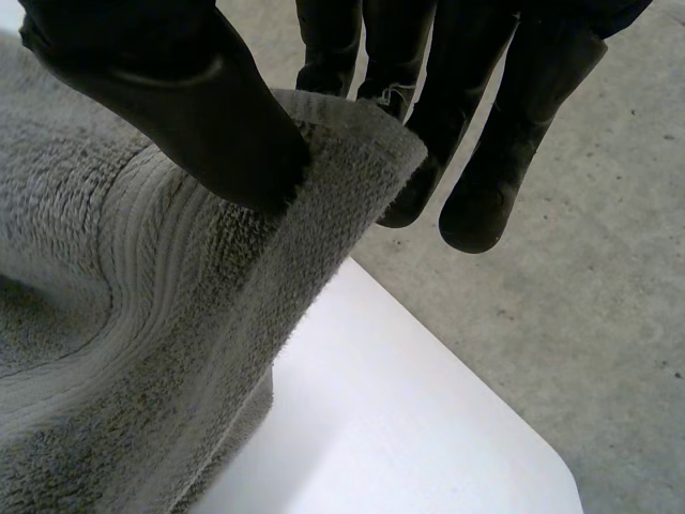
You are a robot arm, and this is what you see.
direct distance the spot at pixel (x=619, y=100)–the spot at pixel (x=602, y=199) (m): 0.142
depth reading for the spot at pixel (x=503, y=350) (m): 0.688
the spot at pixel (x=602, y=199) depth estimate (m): 0.615
